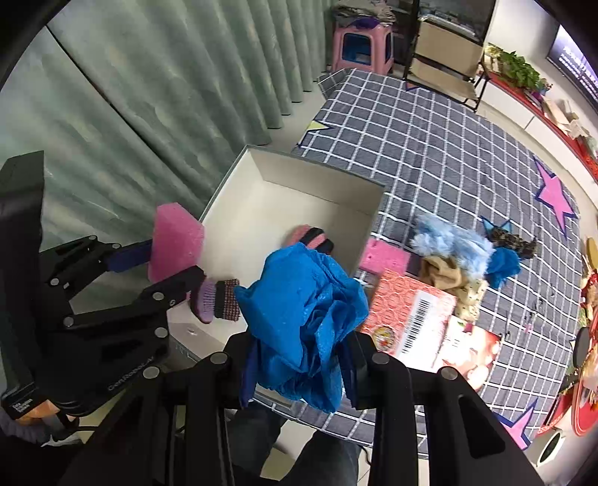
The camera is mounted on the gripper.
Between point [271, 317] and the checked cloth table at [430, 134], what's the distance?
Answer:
As the crow flies, point [271, 317] to the checked cloth table at [430, 134] is 49.1 centimetres.
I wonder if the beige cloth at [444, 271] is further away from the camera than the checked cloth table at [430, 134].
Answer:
No
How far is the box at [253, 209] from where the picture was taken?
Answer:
The range from the camera to the box at [253, 209] is 37.6 centimetres.
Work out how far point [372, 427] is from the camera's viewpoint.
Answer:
From the viewpoint of this photo, point [372, 427] is 26.1 centimetres away.
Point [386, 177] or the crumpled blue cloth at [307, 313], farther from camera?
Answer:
Between the crumpled blue cloth at [307, 313] and point [386, 177], the one that lies farther from the camera is point [386, 177].
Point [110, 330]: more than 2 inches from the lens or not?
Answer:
Yes
